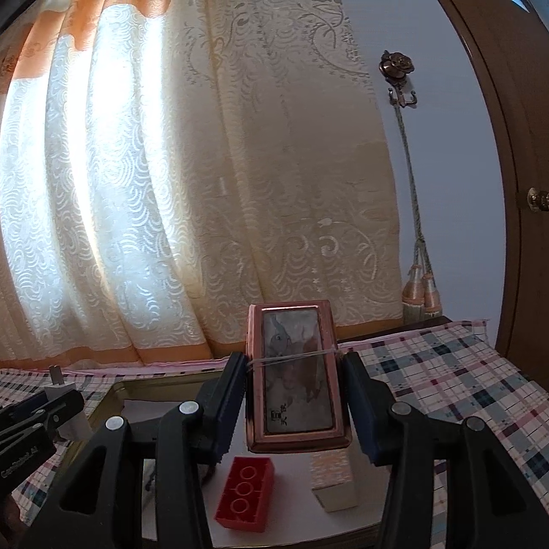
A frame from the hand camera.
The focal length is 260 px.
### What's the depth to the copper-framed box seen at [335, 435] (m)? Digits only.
0.088

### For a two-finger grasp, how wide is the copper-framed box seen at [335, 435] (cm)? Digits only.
4.0

